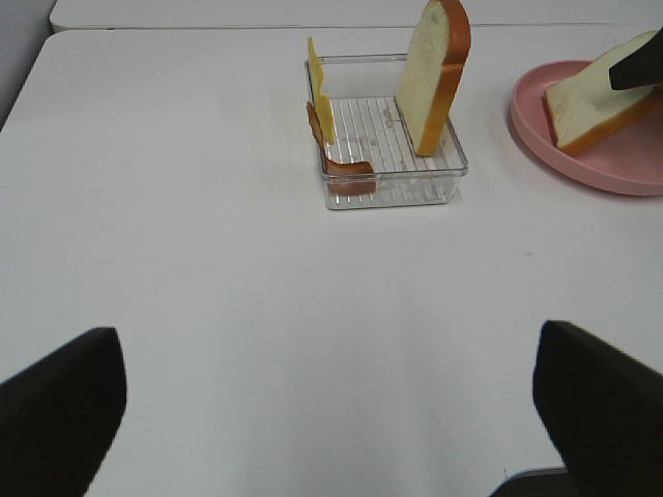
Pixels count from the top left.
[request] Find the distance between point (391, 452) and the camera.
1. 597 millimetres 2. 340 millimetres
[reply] 2.
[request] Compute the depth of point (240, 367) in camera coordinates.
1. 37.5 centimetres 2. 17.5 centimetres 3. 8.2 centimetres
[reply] 1.
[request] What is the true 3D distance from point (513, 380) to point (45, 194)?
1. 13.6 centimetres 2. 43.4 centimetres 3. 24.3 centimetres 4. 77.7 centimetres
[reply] 2.
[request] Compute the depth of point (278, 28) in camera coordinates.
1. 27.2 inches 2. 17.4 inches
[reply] 1.
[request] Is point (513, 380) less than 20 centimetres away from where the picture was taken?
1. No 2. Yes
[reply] 1.
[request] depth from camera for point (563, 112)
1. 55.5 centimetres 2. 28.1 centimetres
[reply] 1.
